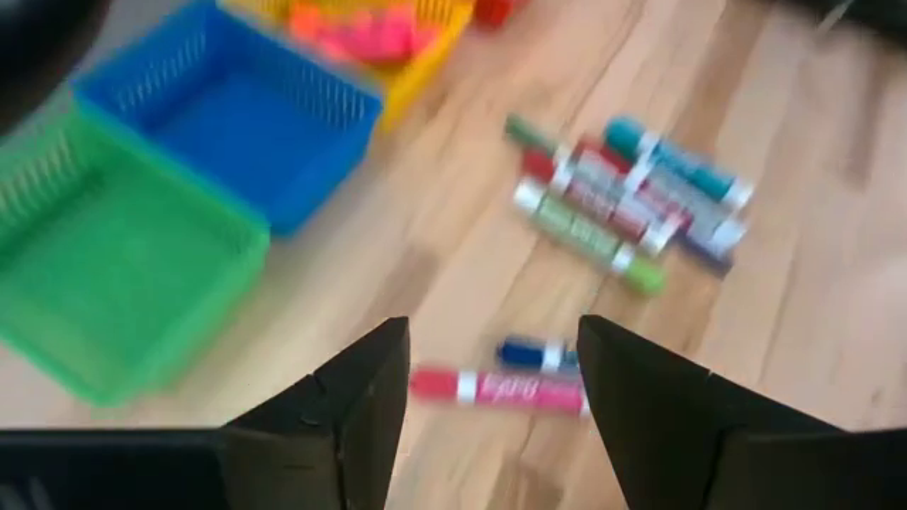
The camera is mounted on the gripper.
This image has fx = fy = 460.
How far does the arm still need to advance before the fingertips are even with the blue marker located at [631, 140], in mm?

274 mm

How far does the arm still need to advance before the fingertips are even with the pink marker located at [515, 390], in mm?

129 mm

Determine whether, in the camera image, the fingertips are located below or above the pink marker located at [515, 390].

Above

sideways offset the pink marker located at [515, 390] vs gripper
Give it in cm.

Right 2.4 cm

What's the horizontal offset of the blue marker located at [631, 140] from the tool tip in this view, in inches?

Right 5.0 in

